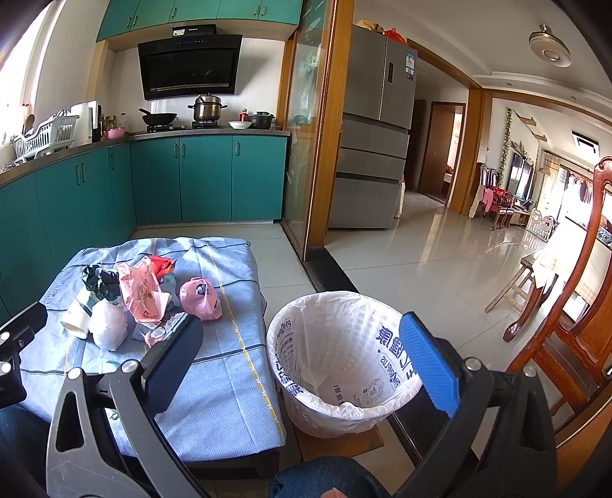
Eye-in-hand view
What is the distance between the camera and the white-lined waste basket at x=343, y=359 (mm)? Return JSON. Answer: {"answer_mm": 527}
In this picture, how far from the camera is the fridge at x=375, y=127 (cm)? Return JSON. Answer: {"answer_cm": 167.2}
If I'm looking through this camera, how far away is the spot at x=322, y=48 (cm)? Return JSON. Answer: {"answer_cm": 102.6}
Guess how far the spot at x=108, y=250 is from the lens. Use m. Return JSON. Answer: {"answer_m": 0.466}
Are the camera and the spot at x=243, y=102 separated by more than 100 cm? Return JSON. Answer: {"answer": true}
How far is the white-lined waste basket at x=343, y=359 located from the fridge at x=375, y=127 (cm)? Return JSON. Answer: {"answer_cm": 176.7}
